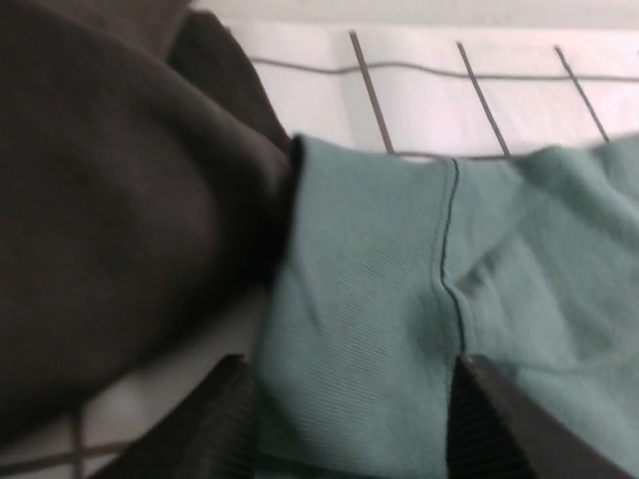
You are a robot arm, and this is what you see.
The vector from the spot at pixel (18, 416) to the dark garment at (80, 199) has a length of 4.6 cm.
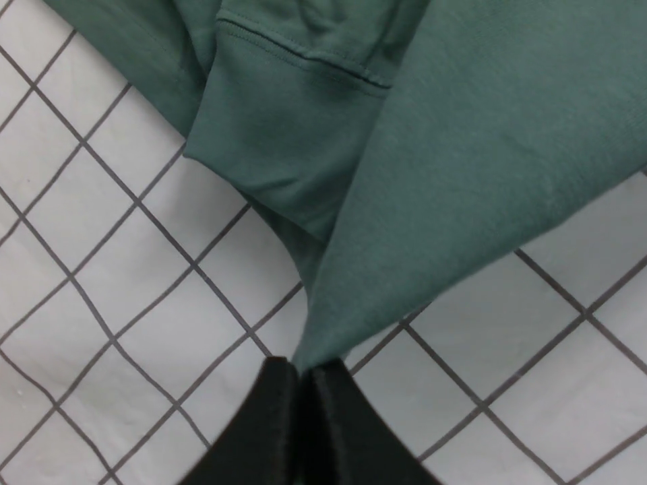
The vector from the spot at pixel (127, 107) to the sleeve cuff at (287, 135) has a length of 7.7 cm.
